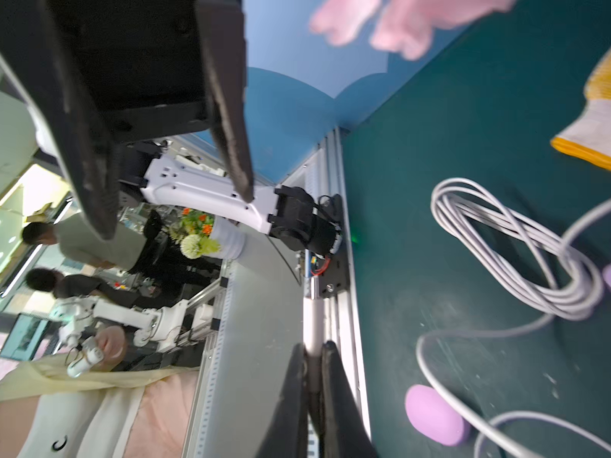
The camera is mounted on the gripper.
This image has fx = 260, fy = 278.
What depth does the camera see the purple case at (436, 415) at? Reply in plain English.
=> The camera is 27.3 centimetres from the purple case at (436, 415).
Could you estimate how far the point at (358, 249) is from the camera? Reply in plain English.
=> 46.6 centimetres.
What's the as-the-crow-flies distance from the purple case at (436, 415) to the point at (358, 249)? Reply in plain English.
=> The distance is about 24.4 centimetres.
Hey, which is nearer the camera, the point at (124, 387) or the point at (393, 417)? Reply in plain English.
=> The point at (393, 417) is closer.
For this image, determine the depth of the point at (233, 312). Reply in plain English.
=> About 75.4 centimetres from the camera.
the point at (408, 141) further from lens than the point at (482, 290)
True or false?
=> True
